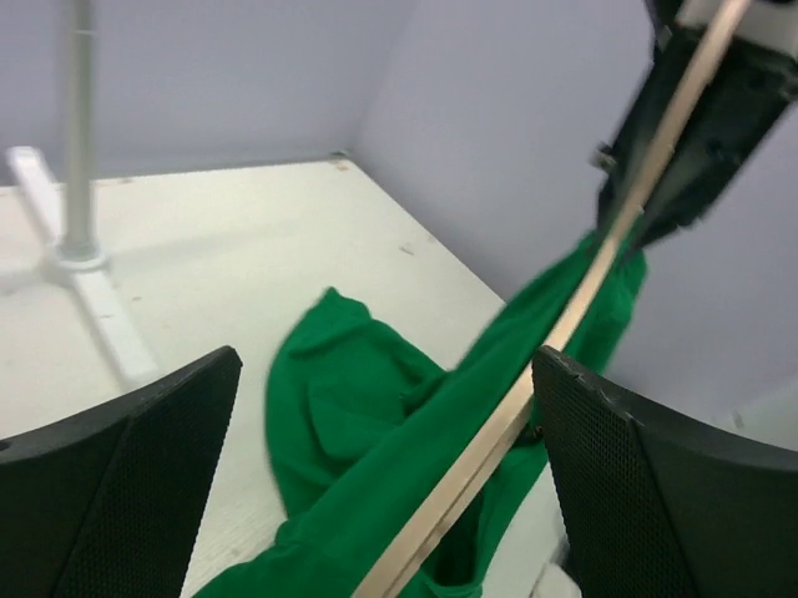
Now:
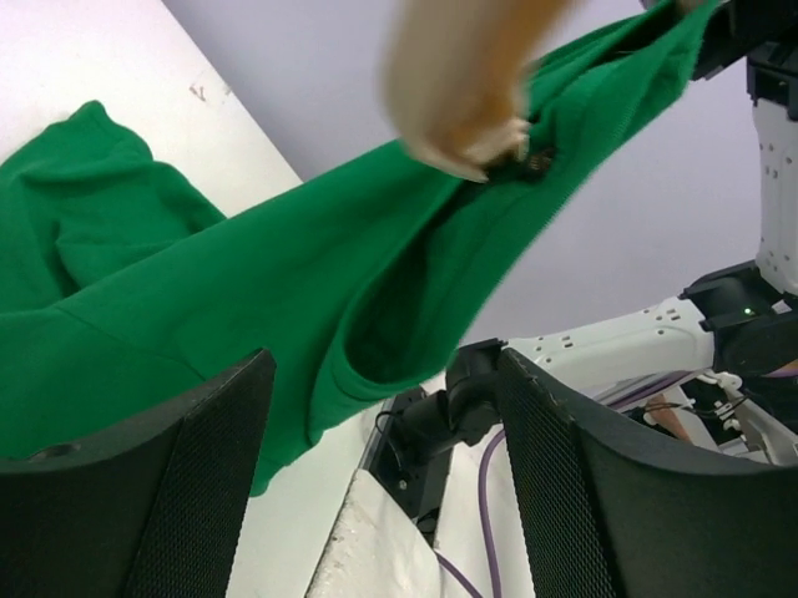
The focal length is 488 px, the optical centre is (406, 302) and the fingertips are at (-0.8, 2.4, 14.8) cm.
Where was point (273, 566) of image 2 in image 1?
out of view
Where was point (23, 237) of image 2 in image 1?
[288, 403]
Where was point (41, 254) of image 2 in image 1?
[297, 405]
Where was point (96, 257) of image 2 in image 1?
[329, 399]
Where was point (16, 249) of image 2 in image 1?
[285, 414]
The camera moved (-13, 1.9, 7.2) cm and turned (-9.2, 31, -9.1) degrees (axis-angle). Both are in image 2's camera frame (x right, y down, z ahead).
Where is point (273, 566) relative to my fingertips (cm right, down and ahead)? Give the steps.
Same point in image 1: out of view, so can't triangulate
Depth ~ 34.2 cm
Right of the camera ~ -9.5 cm
Down from the camera ~ 18.7 cm
Offset = (right, down, depth) - fingertips = (-9.5, 18.7, 34.2) - (-0.8, 2.4, 14.8) = (-8.7, 16.3, 19.4) cm
If I closed now, would that point be between the fingertips? no
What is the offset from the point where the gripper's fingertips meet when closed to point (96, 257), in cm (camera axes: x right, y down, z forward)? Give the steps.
Same point in image 1: (329, 399)
Lens distortion: small
Corrected for the turn = (329, 399) rotated by (9.2, -31, 9.1) degrees = (-11, 292)
Parallax in x = -11 - 96 = -107 px
Pixels from centre = -11 - 406 = -417 px
Depth = (focal length * move right - pixels from centre * move ahead) / parallax = (488 * (-13) - (-417) * 7.2) / (-107) = (-6344 - (-3002.4)) / (-107) = -3341.6 / (-107) = 31.2 cm
Right of the camera ~ -20.1 cm
Down from the camera ~ -3.0 cm
Offset = (right, down, depth) - fingertips = (-20.1, -3.0, 31.2) - (-0.8, 2.4, 14.8) = (-19.3, -5.4, 16.4) cm
If I closed now, would that point be between the fingertips? no
